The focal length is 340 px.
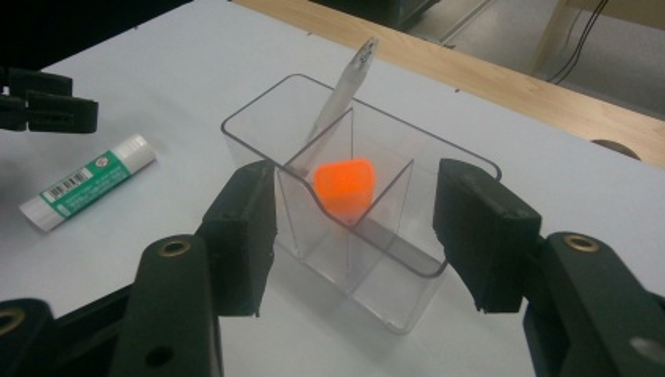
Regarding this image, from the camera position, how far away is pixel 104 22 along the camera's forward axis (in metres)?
0.541

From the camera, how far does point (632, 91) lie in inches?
57.52

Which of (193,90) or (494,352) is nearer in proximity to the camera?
(494,352)

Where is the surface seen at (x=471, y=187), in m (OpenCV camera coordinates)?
(0.036, 0.000, 0.087)

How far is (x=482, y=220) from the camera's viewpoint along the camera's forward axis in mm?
81

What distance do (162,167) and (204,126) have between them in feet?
0.188

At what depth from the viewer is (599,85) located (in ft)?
4.886

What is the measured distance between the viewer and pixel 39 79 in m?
0.272

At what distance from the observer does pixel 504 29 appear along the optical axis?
1814 mm

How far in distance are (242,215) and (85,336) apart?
3.6 centimetres

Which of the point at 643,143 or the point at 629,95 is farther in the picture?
the point at 629,95

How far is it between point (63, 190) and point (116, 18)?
1.435 ft

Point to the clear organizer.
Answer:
(408, 289)

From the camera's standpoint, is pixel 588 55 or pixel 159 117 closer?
pixel 159 117

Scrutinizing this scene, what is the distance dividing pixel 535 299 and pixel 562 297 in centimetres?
1.3

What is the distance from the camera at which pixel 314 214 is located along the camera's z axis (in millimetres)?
165

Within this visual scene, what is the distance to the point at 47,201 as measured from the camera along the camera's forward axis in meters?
0.246

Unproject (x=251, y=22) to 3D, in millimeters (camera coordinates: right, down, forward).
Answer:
(-107, -221, 453)
